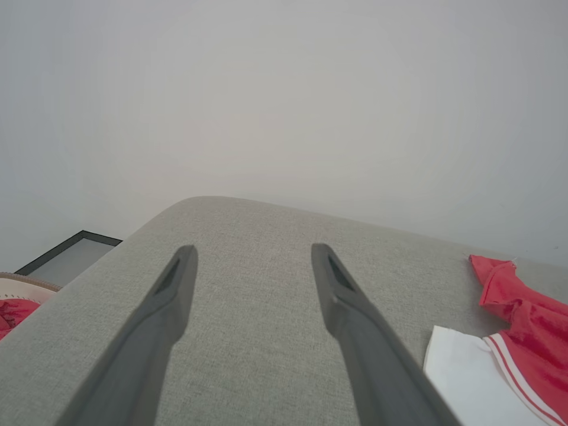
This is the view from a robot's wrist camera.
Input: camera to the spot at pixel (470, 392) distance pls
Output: around 23.0 cm
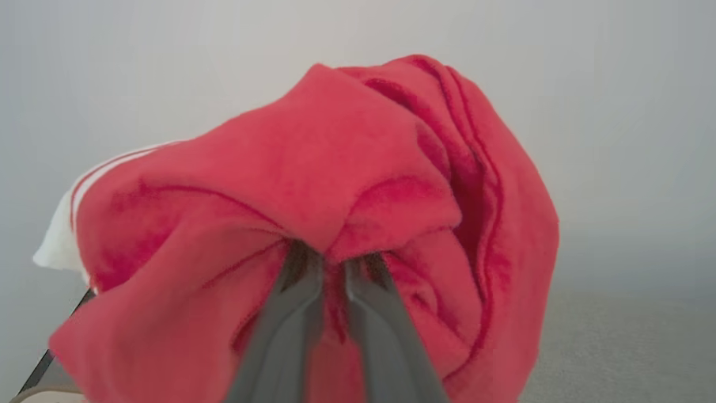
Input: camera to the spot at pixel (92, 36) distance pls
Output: around 49.6 cm
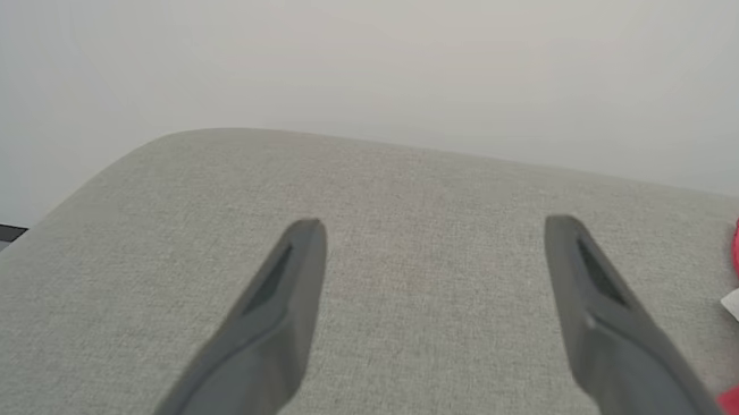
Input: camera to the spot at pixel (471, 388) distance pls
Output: around 26.6 cm
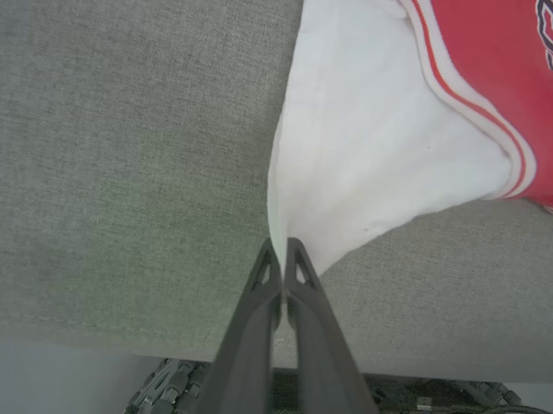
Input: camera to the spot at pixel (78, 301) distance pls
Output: around 13.0 cm
